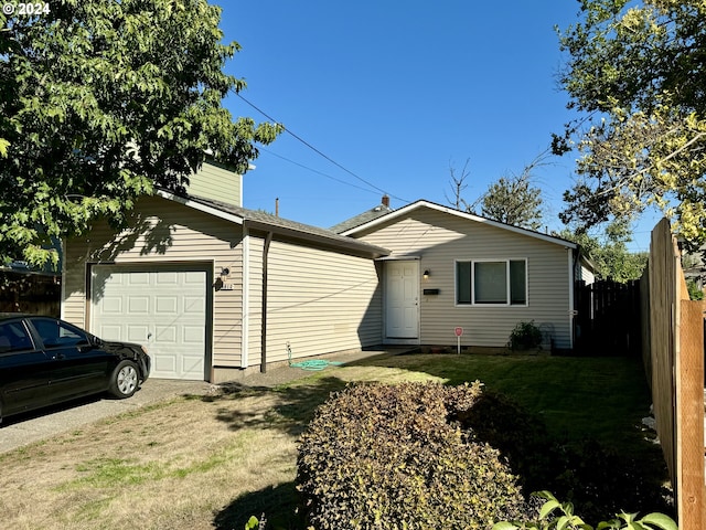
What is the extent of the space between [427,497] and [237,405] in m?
5.72

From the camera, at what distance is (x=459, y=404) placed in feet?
11.7

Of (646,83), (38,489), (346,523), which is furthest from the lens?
(646,83)

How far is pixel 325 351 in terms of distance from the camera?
12703 mm

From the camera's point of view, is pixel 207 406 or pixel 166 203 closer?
pixel 207 406

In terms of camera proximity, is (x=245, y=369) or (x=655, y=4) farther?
(x=245, y=369)

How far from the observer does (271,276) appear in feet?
34.7

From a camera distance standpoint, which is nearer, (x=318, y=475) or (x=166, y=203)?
(x=318, y=475)

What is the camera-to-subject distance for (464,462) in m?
2.84

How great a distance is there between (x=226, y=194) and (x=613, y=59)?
12926 millimetres

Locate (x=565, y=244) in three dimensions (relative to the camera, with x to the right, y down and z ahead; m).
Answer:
(5.50, -0.53, 13.54)

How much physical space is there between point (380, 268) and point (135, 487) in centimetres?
1153

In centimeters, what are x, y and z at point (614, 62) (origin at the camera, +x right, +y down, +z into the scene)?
(482, -372, 961)

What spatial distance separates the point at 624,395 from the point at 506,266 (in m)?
6.81

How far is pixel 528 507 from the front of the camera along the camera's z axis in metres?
2.84

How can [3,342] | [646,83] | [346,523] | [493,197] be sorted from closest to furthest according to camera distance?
1. [346,523]
2. [3,342]
3. [646,83]
4. [493,197]

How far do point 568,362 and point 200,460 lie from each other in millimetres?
9019

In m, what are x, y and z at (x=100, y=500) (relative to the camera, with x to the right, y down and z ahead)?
(-2.22, 2.07, 4.60)

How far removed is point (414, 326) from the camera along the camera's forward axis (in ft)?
50.9

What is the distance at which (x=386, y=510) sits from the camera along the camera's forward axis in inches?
103

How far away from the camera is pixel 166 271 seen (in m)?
10.4

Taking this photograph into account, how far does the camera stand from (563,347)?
543 inches

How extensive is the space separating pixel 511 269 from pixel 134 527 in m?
12.2
